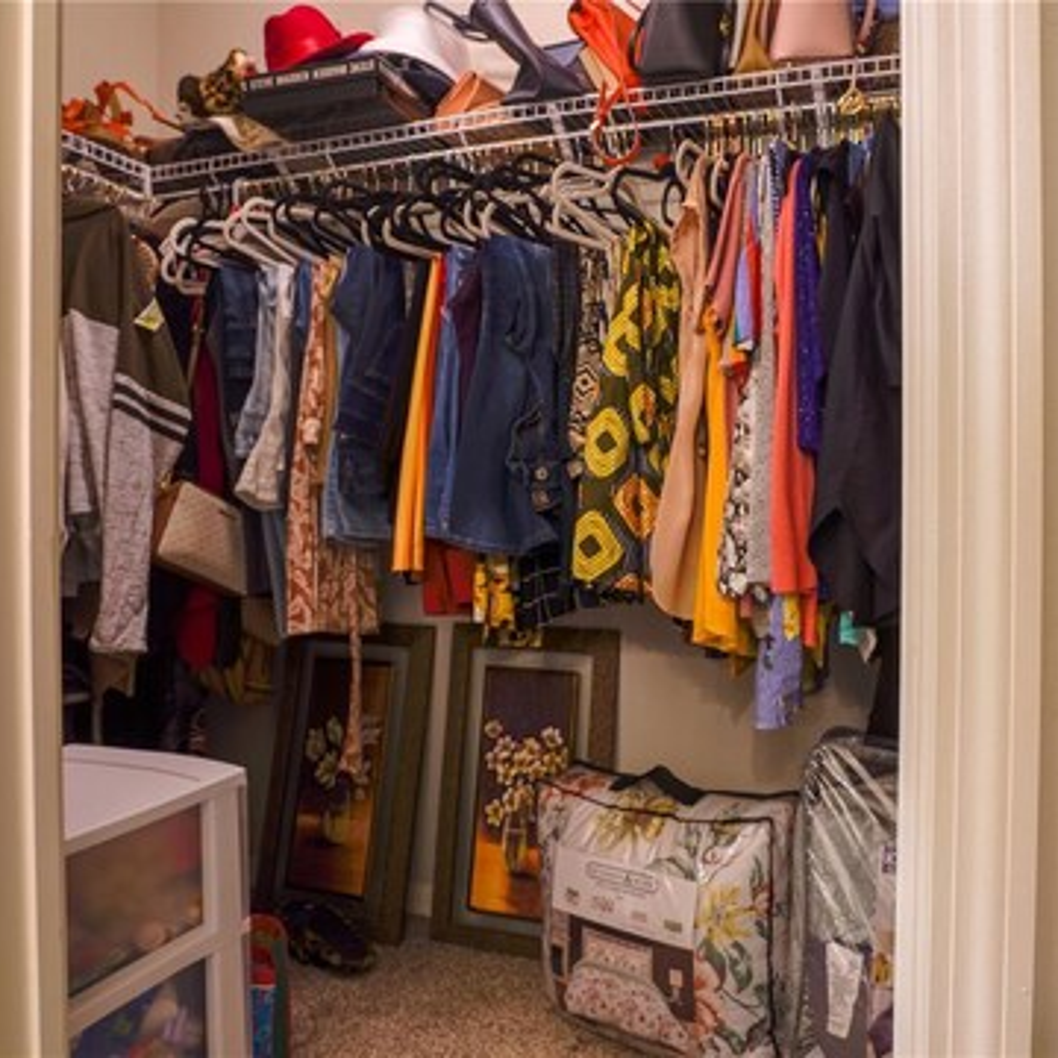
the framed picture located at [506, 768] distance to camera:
2.37 m
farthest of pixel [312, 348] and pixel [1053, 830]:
Pixel [312, 348]
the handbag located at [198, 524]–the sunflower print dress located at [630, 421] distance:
0.92 m
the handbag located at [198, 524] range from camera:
2.17 m
